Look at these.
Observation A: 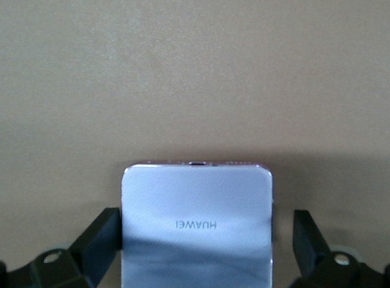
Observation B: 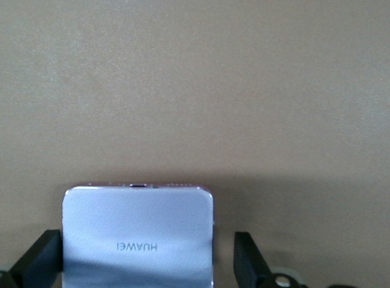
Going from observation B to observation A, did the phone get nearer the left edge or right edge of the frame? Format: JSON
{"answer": "right edge"}
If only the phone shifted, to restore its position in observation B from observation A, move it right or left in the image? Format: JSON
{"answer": "left"}
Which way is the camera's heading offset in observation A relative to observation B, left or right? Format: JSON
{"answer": "left"}
